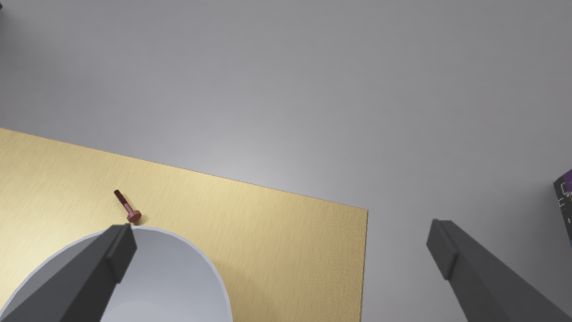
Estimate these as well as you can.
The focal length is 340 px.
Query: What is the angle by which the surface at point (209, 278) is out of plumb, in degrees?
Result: 24°.
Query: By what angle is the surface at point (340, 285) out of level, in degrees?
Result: 0°.
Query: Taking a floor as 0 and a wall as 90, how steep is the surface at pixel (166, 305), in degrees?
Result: 7°.
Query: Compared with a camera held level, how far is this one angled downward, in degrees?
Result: 56°.
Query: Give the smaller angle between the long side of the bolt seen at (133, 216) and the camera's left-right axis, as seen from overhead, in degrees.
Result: 47°.
